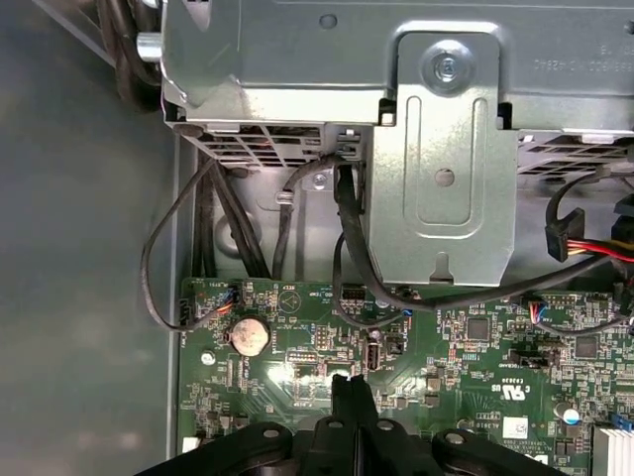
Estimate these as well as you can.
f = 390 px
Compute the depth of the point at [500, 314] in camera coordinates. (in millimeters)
Estimated at 213 mm.

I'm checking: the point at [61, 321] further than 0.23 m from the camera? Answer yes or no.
no

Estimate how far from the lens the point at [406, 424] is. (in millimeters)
It's roughly 215 mm from the lens.

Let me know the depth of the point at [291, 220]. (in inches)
Somewhere near 9.1 in.

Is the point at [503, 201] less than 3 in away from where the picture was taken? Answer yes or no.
no

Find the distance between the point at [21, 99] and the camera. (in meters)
The camera is 0.109 m from the point at [21, 99].

